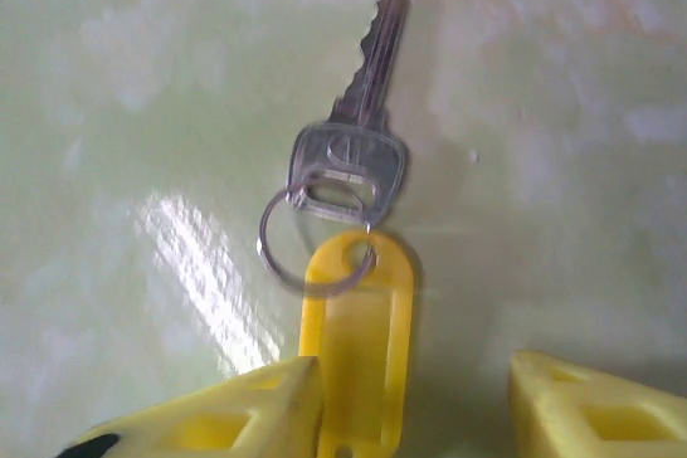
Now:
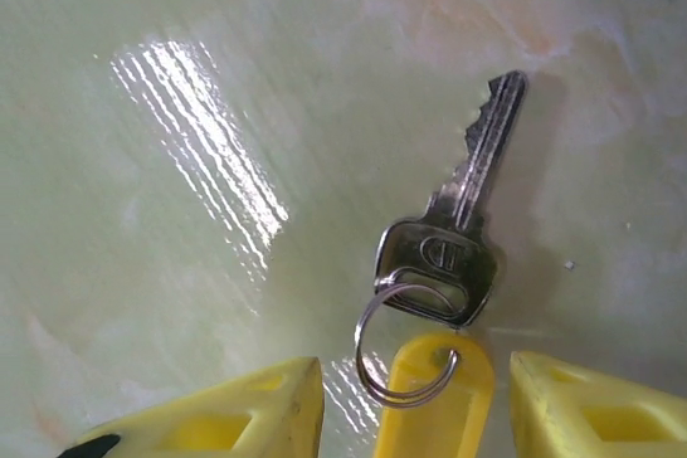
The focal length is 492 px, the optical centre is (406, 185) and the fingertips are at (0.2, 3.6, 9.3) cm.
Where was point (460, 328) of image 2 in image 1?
[373, 224]
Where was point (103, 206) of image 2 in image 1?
[50, 151]
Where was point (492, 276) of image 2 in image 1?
[397, 165]
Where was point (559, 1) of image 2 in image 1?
out of view
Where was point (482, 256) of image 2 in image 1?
[385, 146]
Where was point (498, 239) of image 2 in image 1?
[401, 133]
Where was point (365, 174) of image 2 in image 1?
[277, 93]
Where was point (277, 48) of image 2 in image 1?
[206, 6]
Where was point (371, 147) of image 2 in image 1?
[282, 70]
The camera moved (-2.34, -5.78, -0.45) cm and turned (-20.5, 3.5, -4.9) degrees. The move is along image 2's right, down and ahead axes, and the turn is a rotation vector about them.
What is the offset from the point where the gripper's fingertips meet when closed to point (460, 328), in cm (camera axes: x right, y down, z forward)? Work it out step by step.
Match in image 1: (373, 224)
Lens distortion: small
Without the rotation = (373, 224) rotated by (20.5, -3.5, 4.9) degrees = (345, 40)
Disparity in y = 40 − 328 = -288 px
Pixels from centre = 40 − 185 = -145 px
Depth = (focal length × move down − pixels from centre × move ahead) / disparity = (492 × (-5.78) − (-145) × (-0.45)) / (-288) = (-2843.76 − 65.25) / (-288) = -2909.01 / (-288) = 10.1 cm
Right of the camera = (x − centre x) × depth / focal length = (460 − 406) × 10.1 / 492 = 1.1 cm
Down from the camera = (y − centre y) × depth / focal length = (328 − 185) × 10.1 / 492 = 2.9 cm
From the fingertips = (right, down, depth) − fingertips = (1.1, 2.9, 10.1) − (0.2, 3.6, 9.3) = (0.9, -0.7, 0.8) cm
If I closed now, would that point be between the fingertips? maybe
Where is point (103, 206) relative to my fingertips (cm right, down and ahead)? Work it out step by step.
Match in image 1: (50, 151)
Lens distortion: small
Without the rotation = (50, 151) rotated by (20.5, -3.5, 4.9) degrees = (-29, -84)
Disparity in y = -84 − 206 = -290 px
Pixels from centre = -84 − 185 = -269 px
Depth = (focal length × move down − pixels from centre × move ahead) / disparity = (492 × (-5.78) − (-269) × (-0.45)) / (-290) = (-2843.76 − 121.05) / (-290) = -2964.81 / (-290) = 10.2 cm
Right of the camera = (x − centre x) × depth / focal length = (103 − 406) × 10.2 / 492 = -6.3 cm
Down from the camera = (y − centre y) × depth / focal length = (206 − 185) × 10.2 / 492 = 0.4 cm
From the fingertips = (right, down, depth) − fingertips = (-6.3, 0.4, 10.2) − (0.2, 3.6, 9.3) = (-6.5, -3.2, 0.9) cm
If I closed now, would that point be between the fingertips? no
